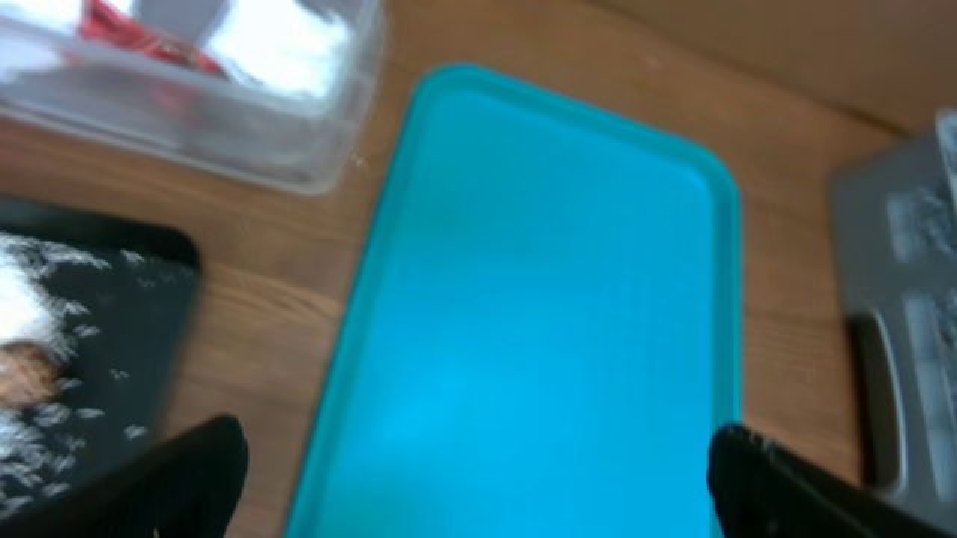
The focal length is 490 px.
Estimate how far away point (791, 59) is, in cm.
50.3
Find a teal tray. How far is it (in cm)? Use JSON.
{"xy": [533, 386], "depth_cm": 34.8}
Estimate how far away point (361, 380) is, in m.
0.32
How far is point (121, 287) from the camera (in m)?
0.30
